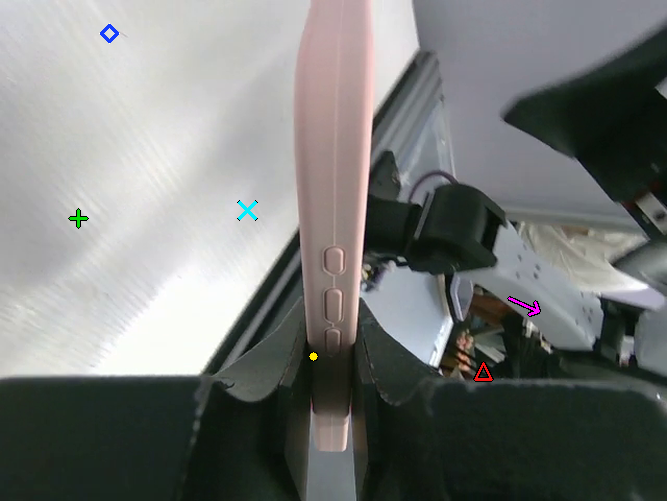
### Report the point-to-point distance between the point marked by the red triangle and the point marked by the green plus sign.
346.4 centimetres

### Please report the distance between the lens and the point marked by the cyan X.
32.3 centimetres

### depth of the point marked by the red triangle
327.8 centimetres

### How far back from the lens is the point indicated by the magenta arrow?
44.2 centimetres

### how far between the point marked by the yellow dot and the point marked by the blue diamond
21.2 centimetres

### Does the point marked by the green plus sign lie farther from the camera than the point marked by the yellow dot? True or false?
true

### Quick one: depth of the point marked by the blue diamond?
21.2 centimetres

